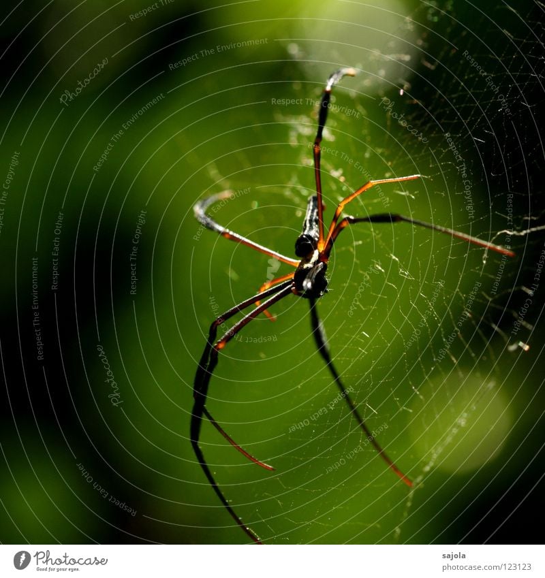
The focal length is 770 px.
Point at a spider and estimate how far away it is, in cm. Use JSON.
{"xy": [296, 286], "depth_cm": 17.8}
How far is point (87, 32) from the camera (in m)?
0.214
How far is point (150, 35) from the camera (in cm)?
21.5
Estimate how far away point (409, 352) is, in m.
0.198
